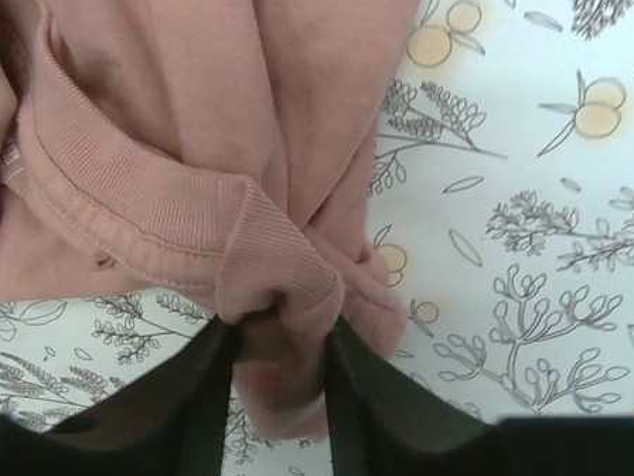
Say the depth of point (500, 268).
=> About 16.4 cm
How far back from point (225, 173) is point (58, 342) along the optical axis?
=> About 6.2 cm
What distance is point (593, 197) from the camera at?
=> About 15.5 cm
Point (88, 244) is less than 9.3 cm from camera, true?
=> Nope
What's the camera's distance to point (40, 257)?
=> About 16.0 cm
